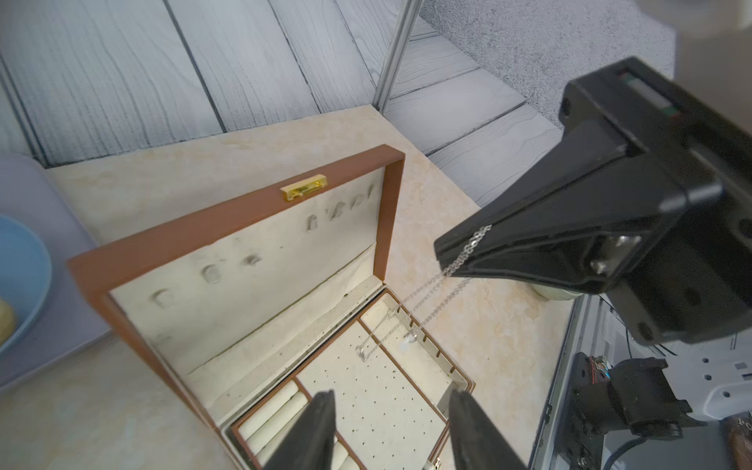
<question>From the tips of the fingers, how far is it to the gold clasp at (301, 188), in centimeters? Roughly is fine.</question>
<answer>approximately 13 centimeters</answer>
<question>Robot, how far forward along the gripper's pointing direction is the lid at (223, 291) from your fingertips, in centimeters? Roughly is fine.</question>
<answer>approximately 8 centimeters</answer>
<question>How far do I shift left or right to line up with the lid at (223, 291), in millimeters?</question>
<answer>109 millimeters left</answer>
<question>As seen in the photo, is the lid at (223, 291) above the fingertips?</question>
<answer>yes</answer>
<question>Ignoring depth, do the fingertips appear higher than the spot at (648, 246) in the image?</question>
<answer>no</answer>
